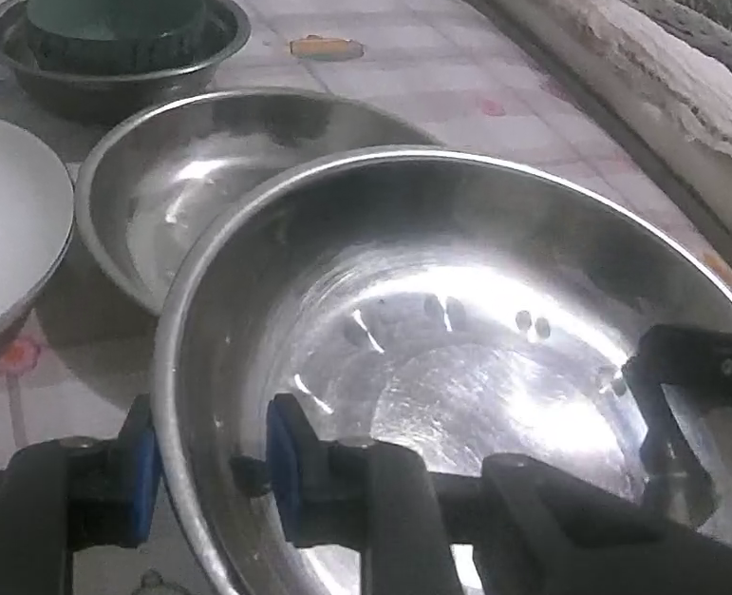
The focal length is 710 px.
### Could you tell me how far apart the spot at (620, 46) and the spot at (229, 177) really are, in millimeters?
379 millimeters

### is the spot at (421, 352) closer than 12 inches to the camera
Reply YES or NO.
YES

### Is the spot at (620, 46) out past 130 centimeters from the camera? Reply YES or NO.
NO

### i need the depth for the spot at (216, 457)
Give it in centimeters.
15.2 centimeters

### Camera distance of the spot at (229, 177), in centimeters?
36.4 centimeters

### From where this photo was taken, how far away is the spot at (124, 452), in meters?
0.106 meters

